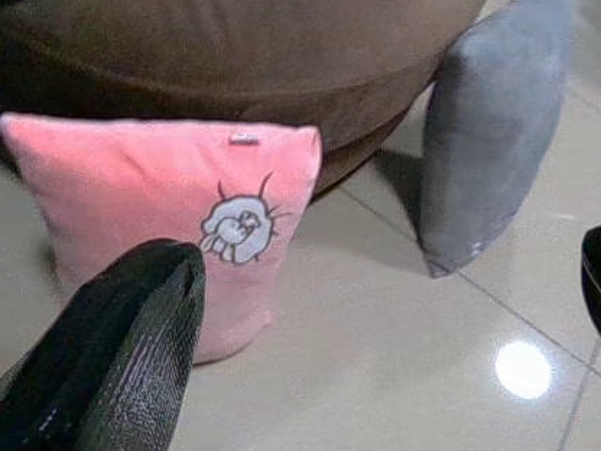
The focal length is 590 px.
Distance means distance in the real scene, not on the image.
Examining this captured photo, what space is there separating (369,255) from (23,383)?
0.839m

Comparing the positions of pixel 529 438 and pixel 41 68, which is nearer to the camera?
pixel 41 68

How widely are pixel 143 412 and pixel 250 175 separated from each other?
17.78 inches

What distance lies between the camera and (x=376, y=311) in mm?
853

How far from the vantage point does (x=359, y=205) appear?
932 mm

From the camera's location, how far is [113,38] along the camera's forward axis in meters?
0.536

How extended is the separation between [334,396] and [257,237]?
321 millimetres

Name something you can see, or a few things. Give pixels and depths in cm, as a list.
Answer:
- square pink fabric pillow (165, 213): 51.8 cm
- tiled floor (366, 424): 77.7 cm

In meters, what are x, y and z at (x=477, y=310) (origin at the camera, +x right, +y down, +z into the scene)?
(0.267, 0.127, 0.882)

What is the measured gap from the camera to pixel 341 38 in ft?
1.878

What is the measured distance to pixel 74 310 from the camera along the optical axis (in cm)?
7.6

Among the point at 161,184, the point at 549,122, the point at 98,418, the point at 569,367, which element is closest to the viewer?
the point at 98,418

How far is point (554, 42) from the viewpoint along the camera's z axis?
685 millimetres

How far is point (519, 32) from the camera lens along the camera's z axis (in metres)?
0.661

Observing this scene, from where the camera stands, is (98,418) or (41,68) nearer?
(98,418)

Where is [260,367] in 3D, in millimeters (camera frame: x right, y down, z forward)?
(-51, 184, 788)

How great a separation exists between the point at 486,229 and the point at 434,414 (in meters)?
0.266

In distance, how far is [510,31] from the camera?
2.161 feet
